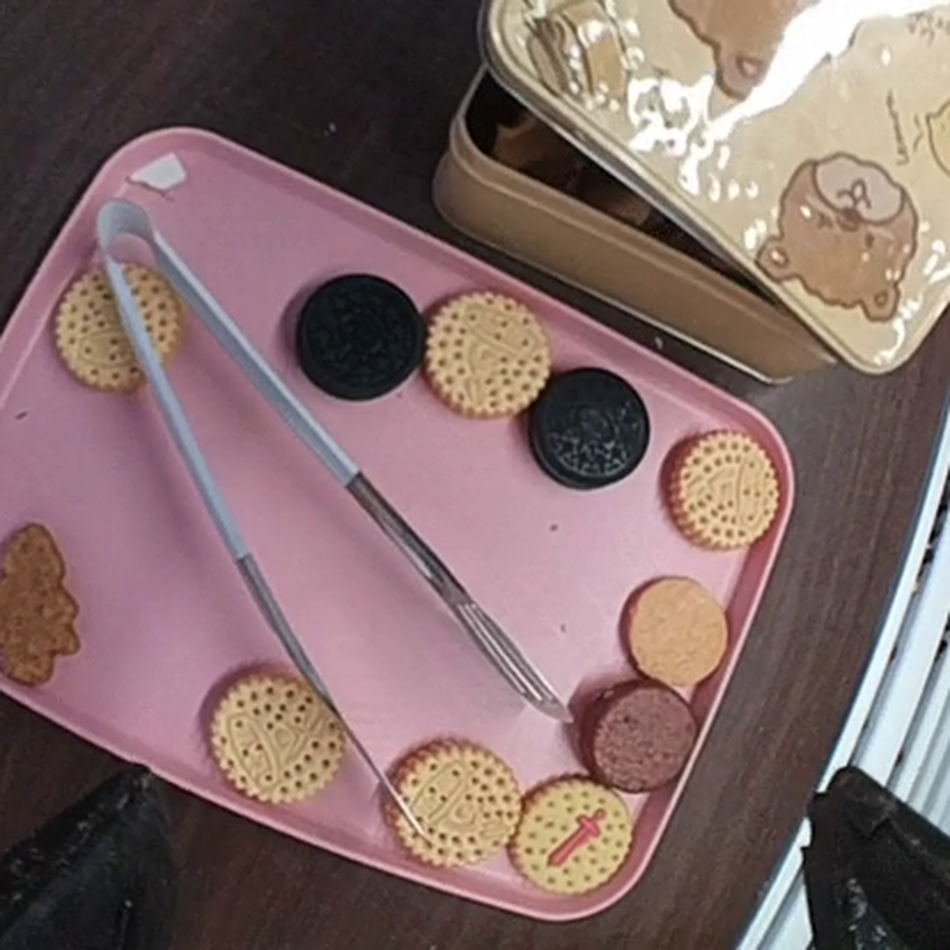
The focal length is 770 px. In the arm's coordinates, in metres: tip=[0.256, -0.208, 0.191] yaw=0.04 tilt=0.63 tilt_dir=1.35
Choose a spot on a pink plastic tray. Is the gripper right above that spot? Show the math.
Pink plastic tray: at (623, 538)
Spot straight below the gripper: (396, 660)
Gap right in the picture ~ 0.087 m
Gap up in the picture ~ 0.046 m
Picture right, in the arm's axes = (cos(yaw), sin(yaw)) = (cos(0.04), sin(0.04)) = (0.999, 0.040)
Picture up, in the arm's axes = (-sin(yaw), cos(yaw)) = (-0.040, 0.999)
Move = gap right * picture right + gap up * picture up = 0.087 * (0.999, 0.040) + 0.046 * (-0.040, 0.999) = (0.085, 0.049) m
Goal = tip + move = (0.256, -0.208) + (0.085, 0.049) = (0.341, -0.159) m
Length of the move = sqrt(0.085**2 + 0.049**2) = 0.098 m
Lined up (within 0.02 m)? 0.098 >= 0.02, so no
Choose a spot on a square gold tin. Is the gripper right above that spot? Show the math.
Square gold tin: at (600, 251)
Spot straight below the gripper: (396, 660)
Gap right in the picture ~ 0.068 m
Gap up in the picture ~ 0.146 m
Picture right, in the arm's axes = (cos(yaw), sin(yaw)) = (cos(0.04), sin(0.04)) = (0.999, 0.040)
Picture up, in the arm's axes = (-sin(yaw), cos(yaw)) = (-0.040, 0.999)
Move = gap right * picture right + gap up * picture up = 0.068 * (0.999, 0.040) + 0.146 * (-0.040, 0.999) = (0.062, 0.149) m
Goal = tip + move = (0.256, -0.208) + (0.062, 0.149) = (0.318, -0.059) m
Length of the move = sqrt(0.062**2 + 0.149**2) = 0.161 m
Lined up (within 0.02 m)? 0.161 >= 0.02, so no
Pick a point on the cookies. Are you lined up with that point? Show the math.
Cookies: at (489, 352)
Spot straight below the gripper: (396, 660)
Gap right in the picture ~ 0.032 m
Gap up in the picture ~ 0.113 m
Picture right, in the arm's axes = (cos(yaw), sin(yaw)) = (cos(0.04), sin(0.04)) = (0.999, 0.040)
Picture up, in the arm's axes = (-sin(yaw), cos(yaw)) = (-0.040, 0.999)
Move = gap right * picture right + gap up * picture up = 0.032 * (0.999, 0.040) + 0.113 * (-0.040, 0.999) = (0.027, 0.114) m
Goal = tip + move = (0.256, -0.208) + (0.027, 0.114) = (0.283, -0.094) m
Length of the move = sqrt(0.027**2 + 0.114**2) = 0.117 m
Lined up (within 0.02 m)? 0.117 >= 0.02, so no
